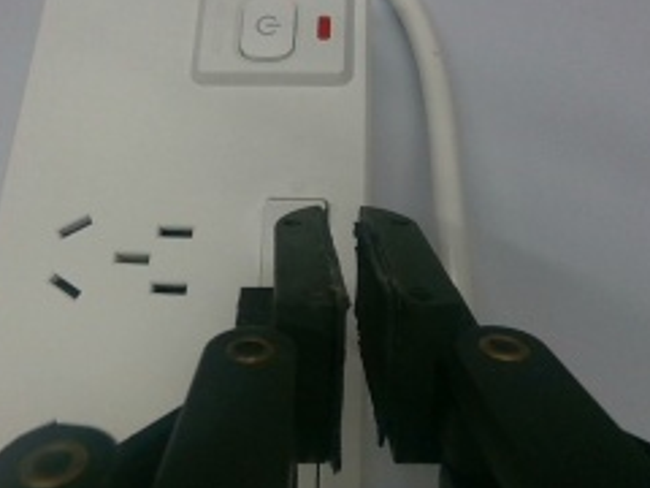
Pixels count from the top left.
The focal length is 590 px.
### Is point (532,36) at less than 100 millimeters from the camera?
No

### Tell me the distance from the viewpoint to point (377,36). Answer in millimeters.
170 millimeters from the camera.

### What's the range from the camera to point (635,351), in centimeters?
I'd say 14.4 centimeters.

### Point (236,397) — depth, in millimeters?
About 64 millimeters.

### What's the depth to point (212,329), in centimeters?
12.2 centimeters or so.

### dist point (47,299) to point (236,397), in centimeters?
Roughly 8.0 centimeters.

